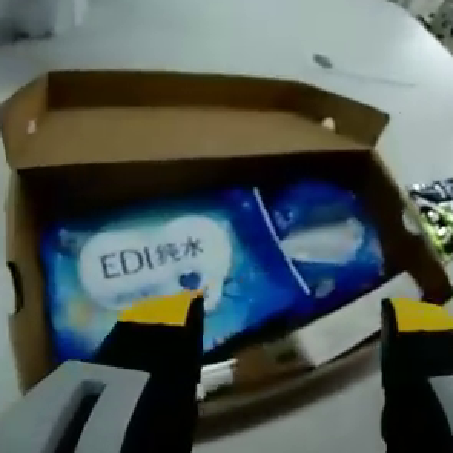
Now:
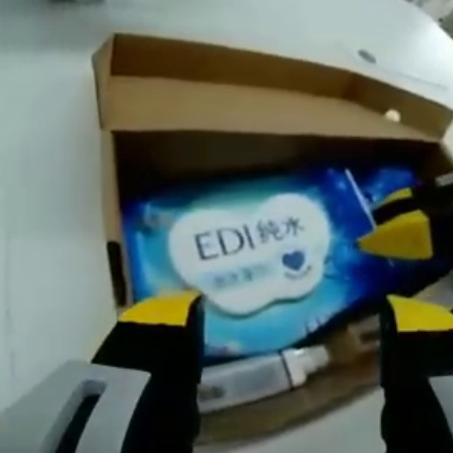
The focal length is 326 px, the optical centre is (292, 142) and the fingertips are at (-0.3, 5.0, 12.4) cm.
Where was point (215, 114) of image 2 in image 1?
[119, 143]
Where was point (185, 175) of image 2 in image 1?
[101, 200]
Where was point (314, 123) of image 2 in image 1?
[229, 142]
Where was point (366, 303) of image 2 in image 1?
[272, 322]
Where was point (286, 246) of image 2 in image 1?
[184, 267]
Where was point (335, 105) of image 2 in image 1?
[269, 118]
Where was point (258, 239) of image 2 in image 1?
[157, 260]
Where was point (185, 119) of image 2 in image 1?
[88, 151]
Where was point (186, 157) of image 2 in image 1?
[97, 185]
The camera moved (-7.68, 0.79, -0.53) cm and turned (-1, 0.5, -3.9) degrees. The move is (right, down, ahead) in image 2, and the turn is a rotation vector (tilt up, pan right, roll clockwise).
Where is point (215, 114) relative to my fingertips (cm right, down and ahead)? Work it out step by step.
Same point in image 1: (119, 143)
Lens distortion: too large to triangulate
Depth ≈ 21.6 cm
Right of the camera = (x - centre x) × depth / focal length = (215 - 292) × 21.6 / 326 = -5.1 cm
Down from the camera = (y - centre y) × depth / focal length = (114 - 142) × 21.6 / 326 = -1.9 cm
Offset = (right, down, depth) - fingertips = (-5.1, -1.9, 21.6) - (-0.3, 5.0, 12.4) = (-4.8, -6.9, 9.2) cm
If I closed now, would that point be between the fingertips? no
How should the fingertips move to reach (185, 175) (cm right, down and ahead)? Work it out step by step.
Same point in image 1: (101, 200)
Lens distortion: too large to triangulate
Depth ≈ 20.1 cm
Right of the camera ≈ -6.9 cm
Down from the camera ≈ 2.2 cm
Offset = (right, down, depth) - fingertips = (-6.9, 2.2, 20.1) - (-0.3, 5.0, 12.4) = (-6.6, -2.8, 7.7) cm
If I closed now, would that point be between the fingertips? no
